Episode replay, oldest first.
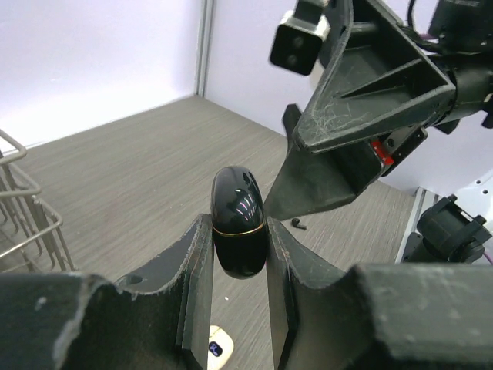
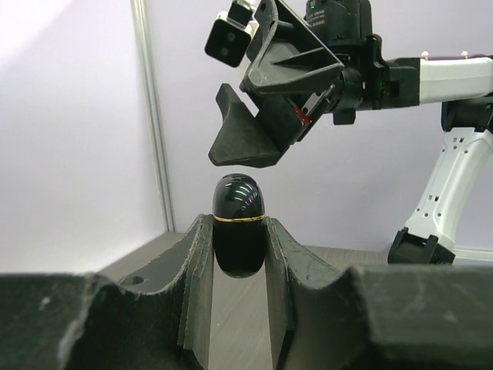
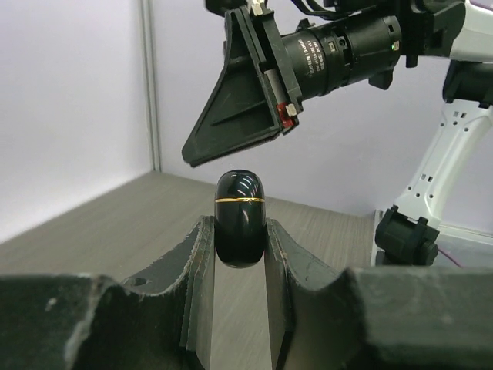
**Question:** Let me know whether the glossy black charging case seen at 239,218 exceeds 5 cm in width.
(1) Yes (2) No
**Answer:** 2

